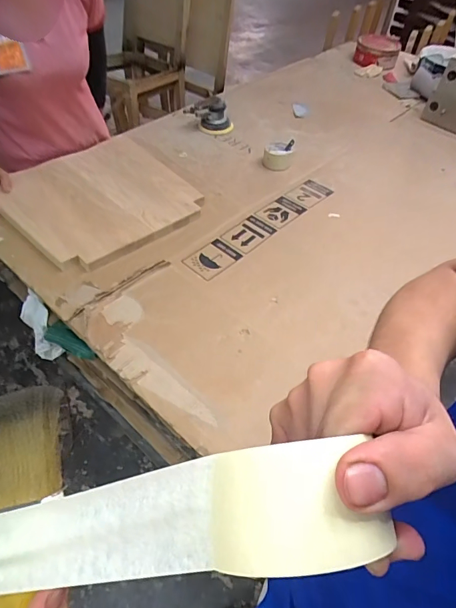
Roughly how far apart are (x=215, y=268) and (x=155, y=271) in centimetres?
13.6

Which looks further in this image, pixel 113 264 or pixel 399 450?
pixel 113 264

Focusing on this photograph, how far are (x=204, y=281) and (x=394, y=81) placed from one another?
4.407ft

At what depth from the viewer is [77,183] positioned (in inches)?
42.29

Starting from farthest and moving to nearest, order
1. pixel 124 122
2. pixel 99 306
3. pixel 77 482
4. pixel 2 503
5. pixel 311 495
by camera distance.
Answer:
pixel 124 122
pixel 77 482
pixel 99 306
pixel 2 503
pixel 311 495

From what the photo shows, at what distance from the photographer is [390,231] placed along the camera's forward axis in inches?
40.94

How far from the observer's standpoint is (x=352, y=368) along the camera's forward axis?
18.0 centimetres

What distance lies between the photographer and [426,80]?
5.251 feet

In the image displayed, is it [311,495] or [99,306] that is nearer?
[311,495]

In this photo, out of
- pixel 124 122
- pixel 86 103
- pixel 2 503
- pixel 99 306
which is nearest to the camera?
pixel 2 503

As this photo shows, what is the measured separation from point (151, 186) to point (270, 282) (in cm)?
44.3

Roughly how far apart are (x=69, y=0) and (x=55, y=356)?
890 mm

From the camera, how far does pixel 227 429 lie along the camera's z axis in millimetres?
650

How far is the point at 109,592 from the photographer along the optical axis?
1.160m

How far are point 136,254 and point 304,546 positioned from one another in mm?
831

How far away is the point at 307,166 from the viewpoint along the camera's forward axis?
1.199m

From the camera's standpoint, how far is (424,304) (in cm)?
35.1

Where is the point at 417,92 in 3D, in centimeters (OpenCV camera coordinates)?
(72.6, -80.7, 155.2)

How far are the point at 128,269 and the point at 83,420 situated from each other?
0.932 m

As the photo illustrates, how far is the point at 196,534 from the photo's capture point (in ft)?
0.555

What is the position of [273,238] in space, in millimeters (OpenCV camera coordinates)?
(113, -162, 995)

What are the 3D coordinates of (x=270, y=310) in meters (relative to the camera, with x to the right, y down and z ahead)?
(0.090, 0.014, 0.842)

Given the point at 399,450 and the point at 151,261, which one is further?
the point at 151,261
